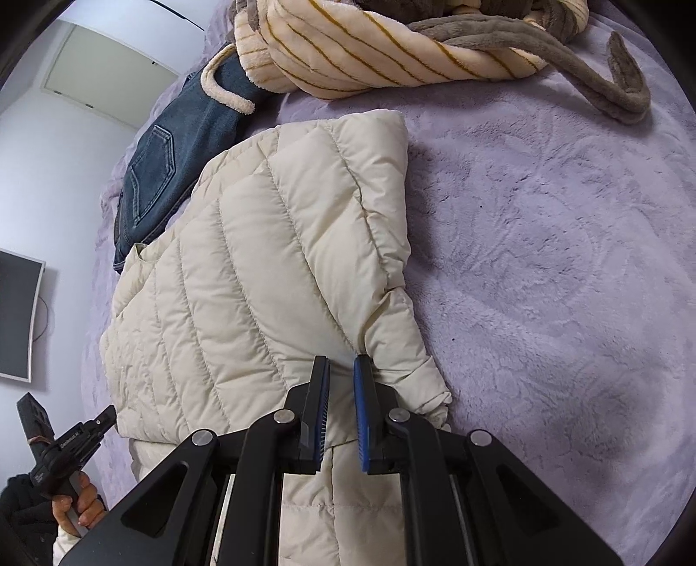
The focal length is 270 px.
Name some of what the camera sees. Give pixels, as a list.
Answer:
- brown belt (520, 36)

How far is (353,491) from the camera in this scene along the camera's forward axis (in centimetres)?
9.2

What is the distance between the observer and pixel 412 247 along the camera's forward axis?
0.124 metres

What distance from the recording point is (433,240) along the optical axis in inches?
4.68

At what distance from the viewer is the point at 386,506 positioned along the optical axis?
0.274ft

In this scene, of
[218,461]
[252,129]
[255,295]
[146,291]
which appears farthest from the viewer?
[252,129]

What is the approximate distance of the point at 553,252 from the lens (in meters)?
0.088

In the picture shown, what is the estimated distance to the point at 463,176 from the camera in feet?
0.382

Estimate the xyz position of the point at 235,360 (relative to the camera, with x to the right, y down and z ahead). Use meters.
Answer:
(-0.051, 0.031, 0.119)

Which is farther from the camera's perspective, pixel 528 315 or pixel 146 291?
pixel 146 291

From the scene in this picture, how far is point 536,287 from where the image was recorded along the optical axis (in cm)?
9.0

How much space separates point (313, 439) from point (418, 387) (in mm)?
42

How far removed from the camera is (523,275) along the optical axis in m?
0.095

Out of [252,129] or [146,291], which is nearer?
[146,291]

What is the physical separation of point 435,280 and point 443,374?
4.1cm

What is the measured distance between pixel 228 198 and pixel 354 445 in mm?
139

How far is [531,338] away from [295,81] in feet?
0.728

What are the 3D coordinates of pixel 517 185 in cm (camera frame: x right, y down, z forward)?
(8.5, -5.4, 10.1)
